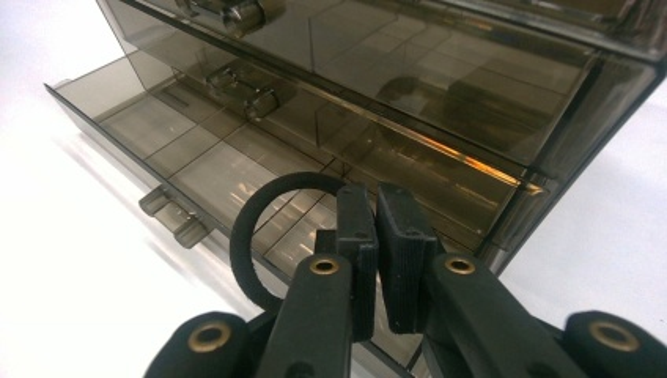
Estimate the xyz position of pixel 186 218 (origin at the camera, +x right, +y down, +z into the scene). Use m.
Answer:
(-0.061, 0.012, 0.141)

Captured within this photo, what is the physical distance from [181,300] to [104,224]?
2.37 inches

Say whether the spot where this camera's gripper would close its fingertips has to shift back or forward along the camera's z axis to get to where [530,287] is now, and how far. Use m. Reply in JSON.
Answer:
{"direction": "forward", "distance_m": 0.029}

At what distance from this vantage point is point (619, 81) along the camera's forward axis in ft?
0.20

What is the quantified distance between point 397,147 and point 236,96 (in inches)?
2.71

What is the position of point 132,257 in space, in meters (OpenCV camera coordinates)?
(-0.090, 0.031, 0.153)

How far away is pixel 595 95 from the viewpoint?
6.5 cm

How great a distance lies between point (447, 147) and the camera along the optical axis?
0.10 metres

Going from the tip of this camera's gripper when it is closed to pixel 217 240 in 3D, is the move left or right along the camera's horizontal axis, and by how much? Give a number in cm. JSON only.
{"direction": "left", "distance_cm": 5.9}

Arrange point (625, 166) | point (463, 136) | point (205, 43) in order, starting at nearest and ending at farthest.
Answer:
point (463, 136) < point (205, 43) < point (625, 166)

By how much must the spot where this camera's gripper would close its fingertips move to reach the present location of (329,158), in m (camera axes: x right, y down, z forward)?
(-0.011, -0.022, 0.061)

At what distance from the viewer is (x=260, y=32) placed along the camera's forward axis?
11.5 centimetres

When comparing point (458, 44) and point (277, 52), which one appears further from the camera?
point (277, 52)

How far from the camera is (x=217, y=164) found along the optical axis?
0.18 meters

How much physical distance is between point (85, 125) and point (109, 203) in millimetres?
42

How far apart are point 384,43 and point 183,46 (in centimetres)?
11.0

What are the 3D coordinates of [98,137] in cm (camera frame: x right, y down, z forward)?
(-12.0, -2.6, 17.4)

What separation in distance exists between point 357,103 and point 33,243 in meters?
0.16

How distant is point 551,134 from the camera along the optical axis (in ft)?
0.25

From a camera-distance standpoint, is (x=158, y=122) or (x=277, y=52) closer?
(x=277, y=52)

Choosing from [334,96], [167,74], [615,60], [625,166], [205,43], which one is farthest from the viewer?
[167,74]

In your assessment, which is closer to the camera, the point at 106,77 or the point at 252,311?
the point at 252,311

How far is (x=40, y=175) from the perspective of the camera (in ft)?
0.60

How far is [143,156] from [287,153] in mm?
79

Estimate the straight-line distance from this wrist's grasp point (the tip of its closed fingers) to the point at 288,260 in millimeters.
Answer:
50

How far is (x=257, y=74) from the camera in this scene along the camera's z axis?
133mm

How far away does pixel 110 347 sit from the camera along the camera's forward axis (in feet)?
0.42
